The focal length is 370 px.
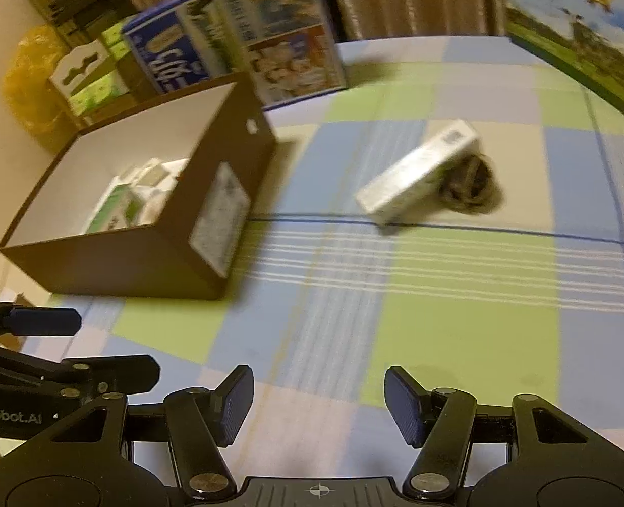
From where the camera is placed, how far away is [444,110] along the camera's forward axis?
449 millimetres

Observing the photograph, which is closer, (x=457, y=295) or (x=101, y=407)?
(x=101, y=407)

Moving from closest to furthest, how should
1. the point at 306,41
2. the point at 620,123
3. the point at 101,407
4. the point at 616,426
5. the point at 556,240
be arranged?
the point at 101,407, the point at 616,426, the point at 556,240, the point at 620,123, the point at 306,41

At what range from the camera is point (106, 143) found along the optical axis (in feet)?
1.784

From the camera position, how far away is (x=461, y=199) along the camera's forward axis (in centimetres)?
32.4

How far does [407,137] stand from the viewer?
17.07 inches

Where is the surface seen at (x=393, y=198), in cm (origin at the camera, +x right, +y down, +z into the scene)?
(7.2, -5.0, 32.8)

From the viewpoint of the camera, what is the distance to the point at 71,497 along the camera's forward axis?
0.043 meters

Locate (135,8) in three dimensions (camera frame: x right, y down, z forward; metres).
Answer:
(-0.975, -1.384, 1.611)

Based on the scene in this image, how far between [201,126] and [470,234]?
382 millimetres

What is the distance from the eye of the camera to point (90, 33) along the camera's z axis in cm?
143.6

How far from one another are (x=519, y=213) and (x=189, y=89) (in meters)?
0.417

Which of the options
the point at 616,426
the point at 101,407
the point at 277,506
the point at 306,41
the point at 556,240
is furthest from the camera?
the point at 306,41

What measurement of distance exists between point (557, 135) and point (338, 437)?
407 mm

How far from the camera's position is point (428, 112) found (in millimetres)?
454

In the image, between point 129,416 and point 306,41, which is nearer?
point 129,416

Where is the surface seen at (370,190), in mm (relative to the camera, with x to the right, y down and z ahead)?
(53, -58, 341)

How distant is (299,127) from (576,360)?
442 millimetres

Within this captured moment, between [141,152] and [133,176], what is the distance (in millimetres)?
52

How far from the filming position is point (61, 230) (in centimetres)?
51.0

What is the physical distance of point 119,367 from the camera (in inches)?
5.94

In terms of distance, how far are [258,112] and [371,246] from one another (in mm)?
228
